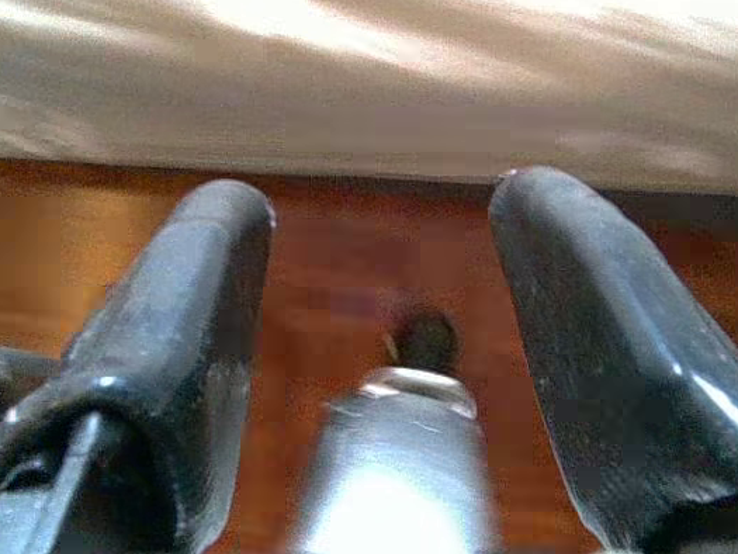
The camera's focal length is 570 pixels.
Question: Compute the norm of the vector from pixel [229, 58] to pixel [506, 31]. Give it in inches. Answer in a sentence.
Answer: As the crow flies, pixel [229, 58] to pixel [506, 31] is 5.9 in.

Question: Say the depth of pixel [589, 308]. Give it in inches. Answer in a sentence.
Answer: Seen from the camera, pixel [589, 308] lies at a depth of 2.6 in.

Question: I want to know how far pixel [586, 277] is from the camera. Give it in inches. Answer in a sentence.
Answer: The estimated depth of pixel [586, 277] from the camera is 2.6 in.

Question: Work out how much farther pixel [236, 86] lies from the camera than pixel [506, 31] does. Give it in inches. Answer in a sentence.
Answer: In this image, pixel [236, 86] is behind pixel [506, 31] by roughly 1.9 in.

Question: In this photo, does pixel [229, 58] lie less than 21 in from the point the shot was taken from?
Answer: Yep.

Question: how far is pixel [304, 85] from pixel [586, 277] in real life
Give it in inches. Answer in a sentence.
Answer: From pixel [586, 277] to pixel [304, 85] it is 11.6 in.

